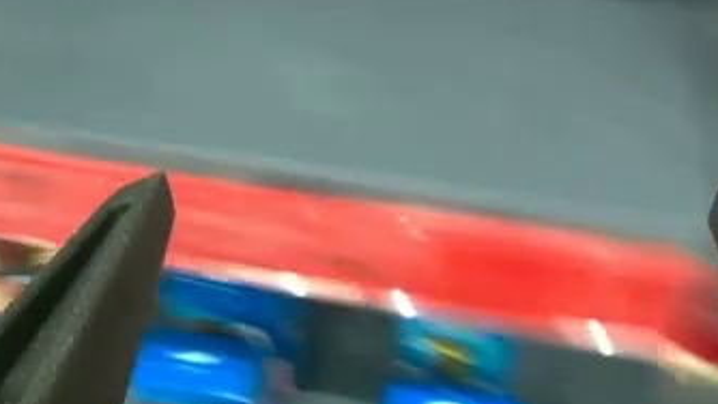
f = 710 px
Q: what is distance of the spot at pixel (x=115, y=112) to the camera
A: 306mm
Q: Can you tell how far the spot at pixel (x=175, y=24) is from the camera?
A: 344mm
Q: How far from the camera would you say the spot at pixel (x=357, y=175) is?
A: 286mm
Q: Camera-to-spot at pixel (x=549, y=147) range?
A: 298mm
